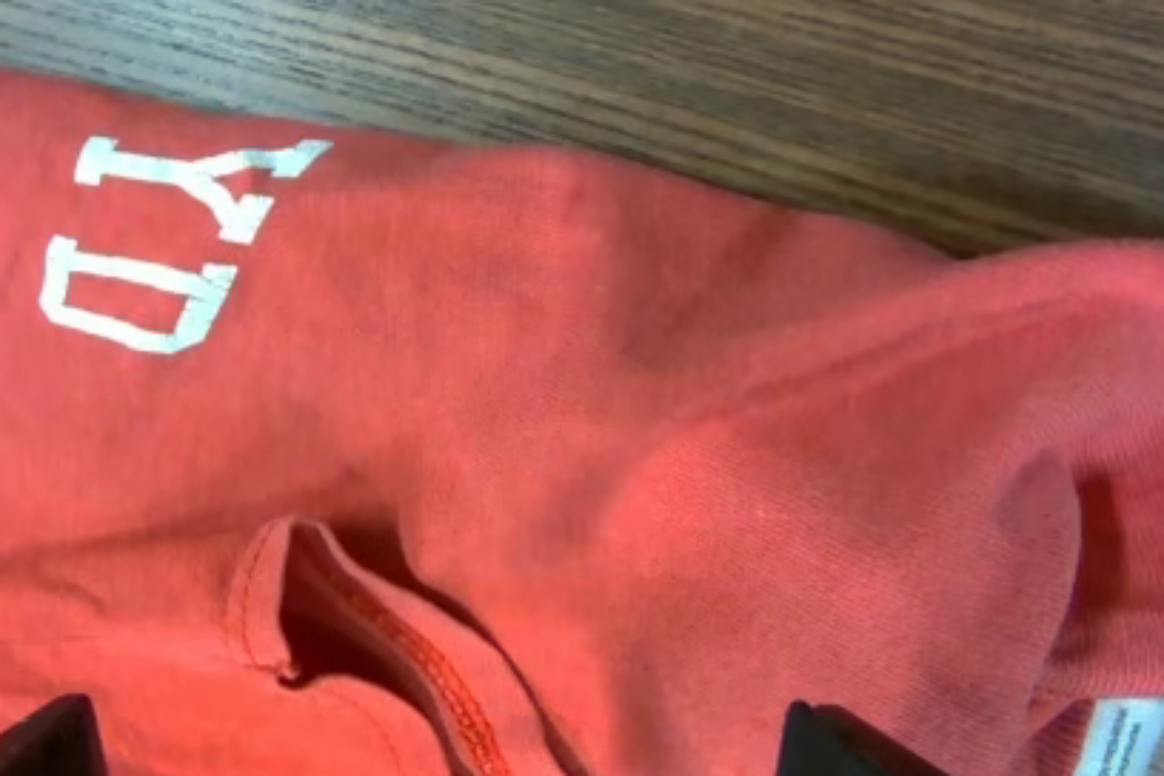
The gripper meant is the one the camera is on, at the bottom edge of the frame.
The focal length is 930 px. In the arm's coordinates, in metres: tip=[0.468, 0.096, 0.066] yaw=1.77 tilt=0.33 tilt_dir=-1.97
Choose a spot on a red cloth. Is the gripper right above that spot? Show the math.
Red cloth: at (606, 460)
Going straight down, the gripper lands at: (555, 550)
Offset right in the picture ≈ 0.007 m
Offset up in the picture ≈ 0.015 m
Picture right, in the arm's axes = (cos(yaw), sin(yaw)) = (cos(1.77), sin(1.77)) = (-0.198, 0.980)
Picture up, in the arm's axes = (-sin(yaw), cos(yaw)) = (-0.980, -0.198)
Move = offset right × picture right + offset up × picture up = 0.007 × (-0.198, 0.980) + 0.015 × (-0.980, -0.198) = (-0.016, 0.004) m
Target = tip + move = (0.468, 0.096) + (-0.016, 0.004) = (0.452, 0.100) m
Length of the move = √((-0.016)² + 0.004²) = 0.016 m
Lined up (within 0.02 m)? 0.016 < 0.02, so yes
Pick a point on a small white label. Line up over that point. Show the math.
Small white label: at (1128, 720)
Going straight down, the gripper lands at: (555, 550)
Offset right in the picture ≈ 0.089 m
Offset up in the picture ≈ -0.025 m
Picture right, in the arm's axes = (cos(yaw), sin(yaw)) = (cos(1.77), sin(1.77)) = (-0.198, 0.980)
Picture up, in the arm's axes = (-sin(yaw), cos(yaw)) = (-0.980, -0.198)
Move = offset right × picture right + offset up × picture up = 0.089 × (-0.198, 0.980) + (-0.025) × (-0.980, -0.198) = (0.007, 0.092) m
Target = tip + move = (0.468, 0.096) + (0.007, 0.092) = (0.475, 0.188) m
Length of the move = √(0.007² + 0.092²) = 0.092 m
Lined up before the move (within 0.02 m)? 0.092 ≥ 0.02, so no
